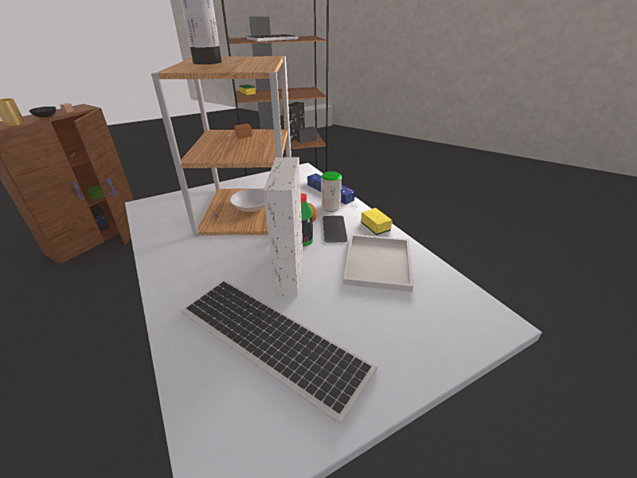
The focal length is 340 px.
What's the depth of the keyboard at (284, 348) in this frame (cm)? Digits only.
67.9
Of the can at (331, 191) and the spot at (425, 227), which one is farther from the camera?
spot at (425, 227)
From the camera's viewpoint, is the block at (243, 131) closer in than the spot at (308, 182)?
Yes
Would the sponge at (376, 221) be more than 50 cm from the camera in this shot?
Yes
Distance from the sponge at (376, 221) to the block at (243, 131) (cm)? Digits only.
50.4
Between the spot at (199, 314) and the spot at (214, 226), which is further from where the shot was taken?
spot at (214, 226)
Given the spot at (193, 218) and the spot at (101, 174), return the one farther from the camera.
spot at (101, 174)
